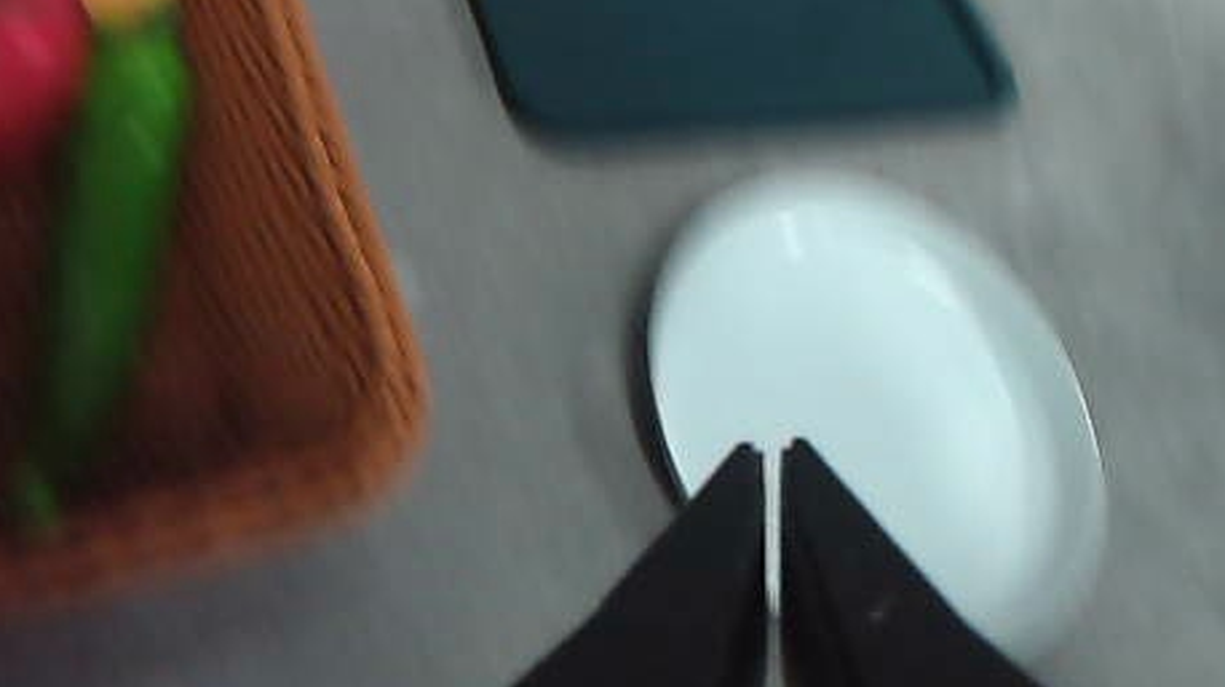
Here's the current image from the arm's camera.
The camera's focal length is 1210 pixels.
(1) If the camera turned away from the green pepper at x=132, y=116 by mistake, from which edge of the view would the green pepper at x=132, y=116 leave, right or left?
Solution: Left.
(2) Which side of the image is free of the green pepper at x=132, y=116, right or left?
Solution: Right.
